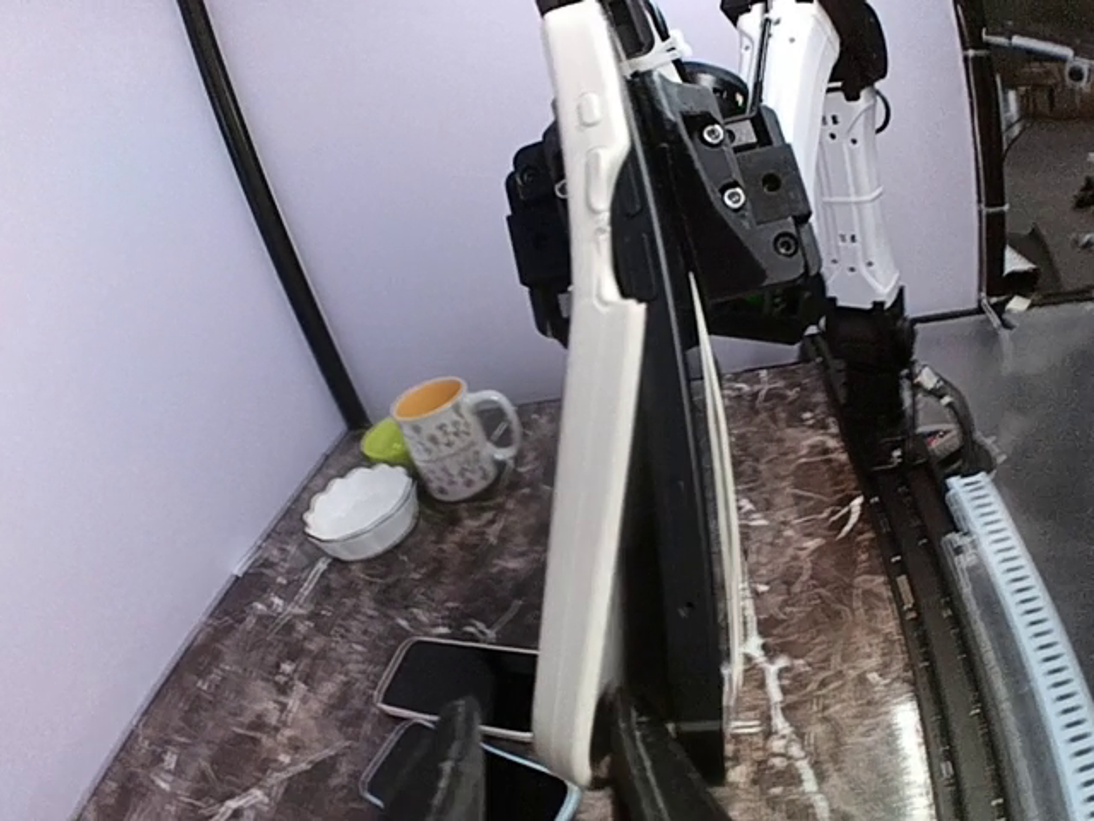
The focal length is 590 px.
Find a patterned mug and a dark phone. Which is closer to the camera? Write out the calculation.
Patterned mug: pixel (453, 454), depth ≈ 62.8 cm
Dark phone: pixel (522, 791), depth ≈ 32.9 cm
Compare the depths: 32.9 < 62.8
Closer to the camera: dark phone
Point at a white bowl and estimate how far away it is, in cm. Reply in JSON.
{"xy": [366, 512], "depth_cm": 63.4}
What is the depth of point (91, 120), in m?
0.52
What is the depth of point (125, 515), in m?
0.55
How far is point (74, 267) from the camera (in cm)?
51.3
